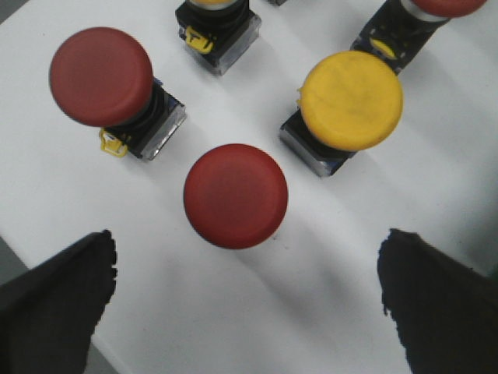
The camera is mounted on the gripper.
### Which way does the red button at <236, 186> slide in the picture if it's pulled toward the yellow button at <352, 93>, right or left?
right

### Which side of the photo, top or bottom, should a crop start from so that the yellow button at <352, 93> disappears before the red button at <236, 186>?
top

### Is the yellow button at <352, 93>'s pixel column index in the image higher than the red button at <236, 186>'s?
yes

